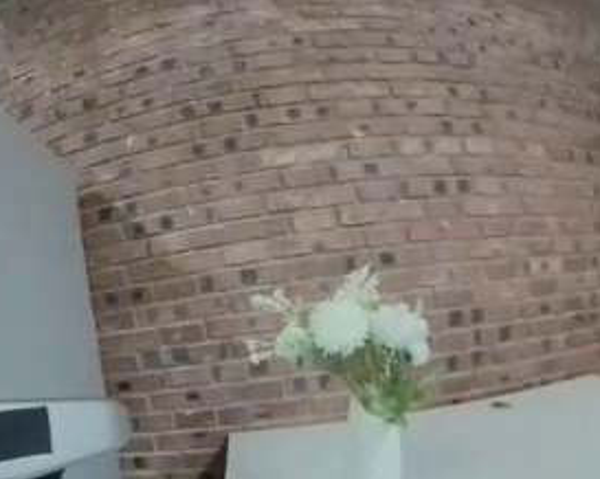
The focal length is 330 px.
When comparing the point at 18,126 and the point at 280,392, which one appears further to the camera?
the point at 280,392

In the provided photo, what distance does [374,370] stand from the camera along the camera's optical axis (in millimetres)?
389

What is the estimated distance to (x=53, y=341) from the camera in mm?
461

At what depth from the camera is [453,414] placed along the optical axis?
815mm

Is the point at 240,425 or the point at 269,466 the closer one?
the point at 269,466

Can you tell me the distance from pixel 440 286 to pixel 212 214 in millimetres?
626

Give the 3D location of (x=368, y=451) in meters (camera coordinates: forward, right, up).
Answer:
(0.371, 0.100, -0.244)

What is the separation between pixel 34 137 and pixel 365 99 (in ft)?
2.745

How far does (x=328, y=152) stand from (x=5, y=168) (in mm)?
749

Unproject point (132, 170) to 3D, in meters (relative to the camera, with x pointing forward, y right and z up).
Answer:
(0.828, -0.417, 0.204)

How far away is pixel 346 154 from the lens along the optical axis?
952 millimetres

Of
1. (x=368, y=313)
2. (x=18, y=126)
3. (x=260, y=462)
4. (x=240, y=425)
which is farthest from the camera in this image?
(x=240, y=425)

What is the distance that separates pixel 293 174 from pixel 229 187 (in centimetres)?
16.5

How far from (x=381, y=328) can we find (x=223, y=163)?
0.650 metres

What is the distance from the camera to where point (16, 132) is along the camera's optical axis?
1.576ft

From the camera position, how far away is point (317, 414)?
2.651ft

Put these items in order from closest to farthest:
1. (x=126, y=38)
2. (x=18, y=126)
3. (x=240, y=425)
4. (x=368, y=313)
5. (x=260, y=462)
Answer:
(x=368, y=313) < (x=18, y=126) < (x=260, y=462) < (x=240, y=425) < (x=126, y=38)

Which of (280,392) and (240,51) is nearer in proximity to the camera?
(280,392)

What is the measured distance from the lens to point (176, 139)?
0.868 metres

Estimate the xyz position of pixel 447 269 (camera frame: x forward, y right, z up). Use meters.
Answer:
(0.956, 0.397, -0.064)

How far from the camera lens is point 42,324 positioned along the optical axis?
43.9cm

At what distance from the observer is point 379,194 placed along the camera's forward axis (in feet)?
3.115

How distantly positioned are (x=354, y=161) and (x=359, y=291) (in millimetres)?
634
